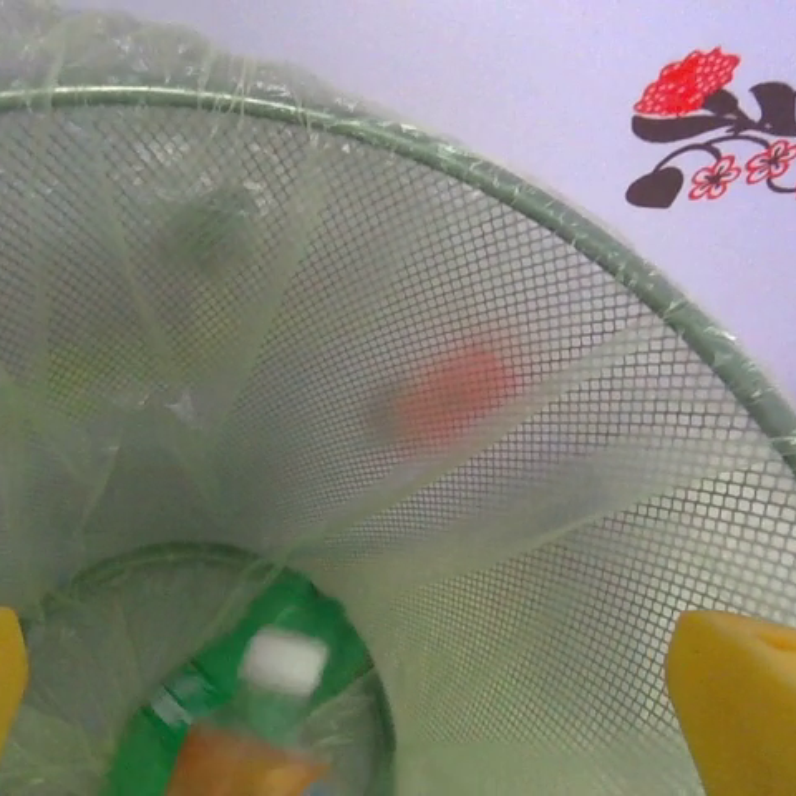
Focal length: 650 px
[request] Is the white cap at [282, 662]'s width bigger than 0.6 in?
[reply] Yes
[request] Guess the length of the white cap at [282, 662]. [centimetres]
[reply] 4.2 cm
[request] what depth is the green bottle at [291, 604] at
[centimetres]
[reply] 36.5 cm
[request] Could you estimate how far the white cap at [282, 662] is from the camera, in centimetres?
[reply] 34.7 cm
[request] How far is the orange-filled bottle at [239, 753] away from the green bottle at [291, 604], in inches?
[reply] 3.1 in
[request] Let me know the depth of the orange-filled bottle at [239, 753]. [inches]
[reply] 12.6 in
